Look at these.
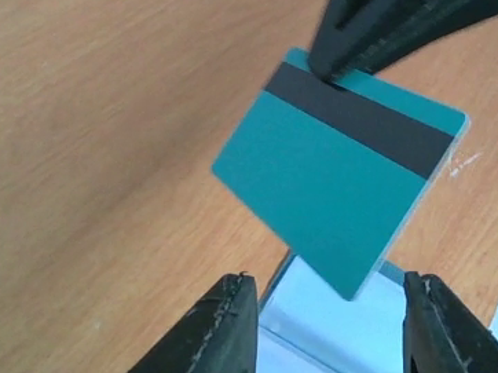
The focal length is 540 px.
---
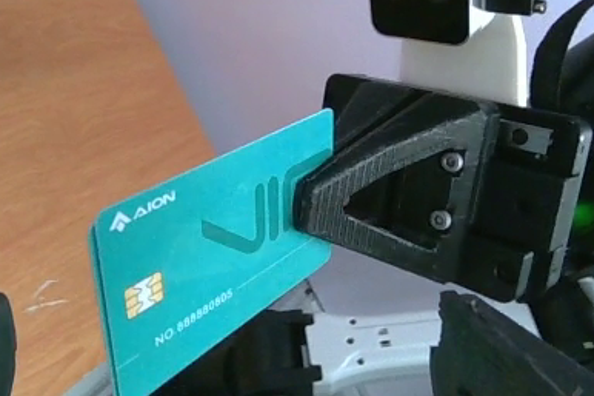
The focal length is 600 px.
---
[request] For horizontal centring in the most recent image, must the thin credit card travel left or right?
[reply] right
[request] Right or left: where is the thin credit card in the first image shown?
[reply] right
